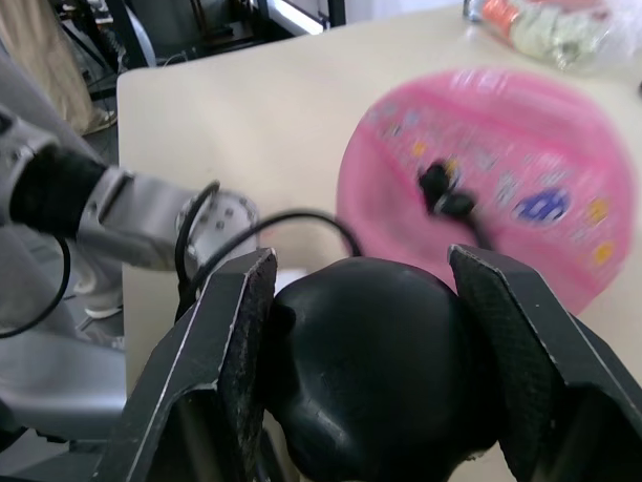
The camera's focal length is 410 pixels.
The Euclidean distance from the black T-handle at pixel (369, 374) to the point at (42, 227) measures 283 millimetres.
The point at (425, 189) is at a depth of 238 millimetres.
Measured from the camera, the black T-handle at pixel (369, 374) is 69 millimetres away.
The depth of the point at (42, 227) is 274 millimetres.
In camera coordinates, the point at (362, 327) has a depth of 75 millimetres.
The point at (150, 238) is at a depth of 276 millimetres.
In camera coordinates, the point at (14, 193) has a depth of 257 millimetres.
The 3D distance between the point at (362, 327) and the point at (486, 276) comes to 25 millimetres.
